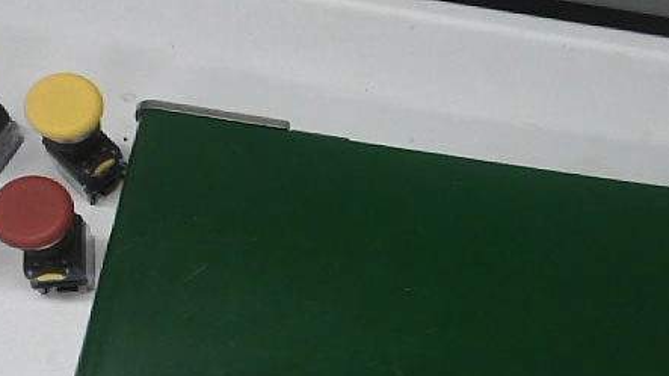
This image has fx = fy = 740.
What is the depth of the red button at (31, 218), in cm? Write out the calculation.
True size: about 3.7 cm
Edge pixels: (31, 175), (31, 249)
Size in pixels = 249 - 175 = 74 px
Depth = focal length * true size / size in pixels = 740 * 3.7 / 74 = 37.0 cm
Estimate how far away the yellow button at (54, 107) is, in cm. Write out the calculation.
True size: about 3.6 cm
Edge pixels: (26, 107), (101, 107)
Size in pixels = 101 - 26 = 75 px
Depth = focal length * true size / size in pixels = 740 * 3.6 / 75 = 35.5 cm
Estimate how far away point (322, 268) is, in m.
0.369
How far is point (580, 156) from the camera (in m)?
0.493
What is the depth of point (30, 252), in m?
0.382
